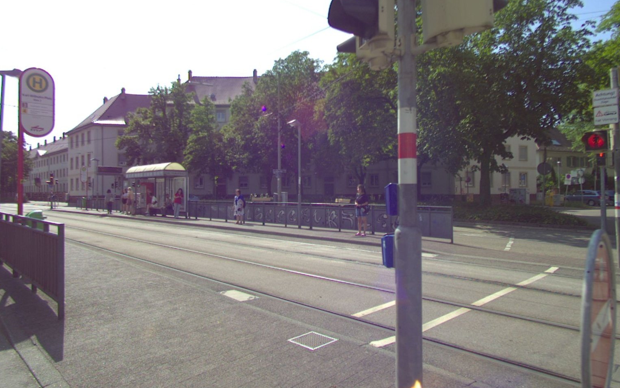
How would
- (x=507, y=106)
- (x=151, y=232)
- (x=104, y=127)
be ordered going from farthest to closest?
(x=104, y=127) → (x=507, y=106) → (x=151, y=232)

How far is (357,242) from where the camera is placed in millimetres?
11268

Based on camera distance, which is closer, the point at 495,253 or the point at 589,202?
the point at 495,253

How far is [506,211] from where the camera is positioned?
19582 mm

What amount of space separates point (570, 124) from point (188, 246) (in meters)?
16.1

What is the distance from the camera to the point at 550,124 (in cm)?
1819

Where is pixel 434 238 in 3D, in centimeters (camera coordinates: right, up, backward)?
(352, -120, -1163)

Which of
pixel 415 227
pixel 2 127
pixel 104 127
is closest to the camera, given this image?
pixel 2 127

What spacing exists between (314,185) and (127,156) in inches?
925

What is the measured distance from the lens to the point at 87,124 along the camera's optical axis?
191 feet

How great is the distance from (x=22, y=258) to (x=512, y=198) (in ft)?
146

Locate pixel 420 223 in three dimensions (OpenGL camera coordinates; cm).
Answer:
(321, -83, -1201)

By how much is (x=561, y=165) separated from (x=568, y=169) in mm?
1444

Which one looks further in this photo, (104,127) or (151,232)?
(104,127)

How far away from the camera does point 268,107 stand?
34.1 meters

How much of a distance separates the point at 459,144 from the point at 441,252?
9.84 metres

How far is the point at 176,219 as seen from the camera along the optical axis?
2177 cm

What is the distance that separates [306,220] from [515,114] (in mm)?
11758

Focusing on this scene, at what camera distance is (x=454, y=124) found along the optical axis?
2186cm

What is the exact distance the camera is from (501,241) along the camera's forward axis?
13.8m

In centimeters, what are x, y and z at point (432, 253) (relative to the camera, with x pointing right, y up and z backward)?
(286, -134, -962)

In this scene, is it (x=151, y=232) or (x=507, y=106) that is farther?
(x=507, y=106)

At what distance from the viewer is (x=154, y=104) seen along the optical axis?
1957 inches
